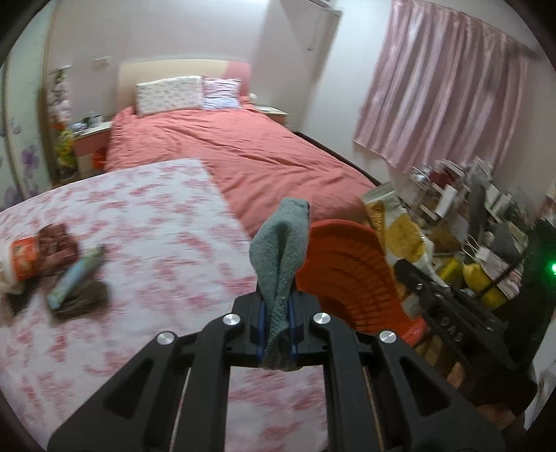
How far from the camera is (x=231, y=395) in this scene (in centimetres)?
15.3

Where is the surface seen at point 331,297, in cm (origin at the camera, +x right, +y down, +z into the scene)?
(13.1, 17.4, 49.7)

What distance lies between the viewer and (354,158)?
2.585 metres

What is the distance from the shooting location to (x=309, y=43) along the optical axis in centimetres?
213.2

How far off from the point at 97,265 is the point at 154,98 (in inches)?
77.44

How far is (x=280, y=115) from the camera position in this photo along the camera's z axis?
2358mm

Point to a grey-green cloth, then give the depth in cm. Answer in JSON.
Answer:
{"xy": [283, 250], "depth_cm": 10.7}

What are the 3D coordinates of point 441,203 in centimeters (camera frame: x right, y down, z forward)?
(137.8, -19.0, 141.4)

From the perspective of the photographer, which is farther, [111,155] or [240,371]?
[111,155]

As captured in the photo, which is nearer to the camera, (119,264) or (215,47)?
(119,264)

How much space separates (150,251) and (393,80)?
2.670 m

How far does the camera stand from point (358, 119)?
7.414 ft

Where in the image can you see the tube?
(75, 278)

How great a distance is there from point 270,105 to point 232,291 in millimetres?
2875

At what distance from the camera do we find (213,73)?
178.2cm

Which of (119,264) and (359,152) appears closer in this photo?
(119,264)

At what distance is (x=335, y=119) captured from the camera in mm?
2607

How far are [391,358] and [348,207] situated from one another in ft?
3.303

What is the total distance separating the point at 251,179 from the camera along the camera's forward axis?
963mm
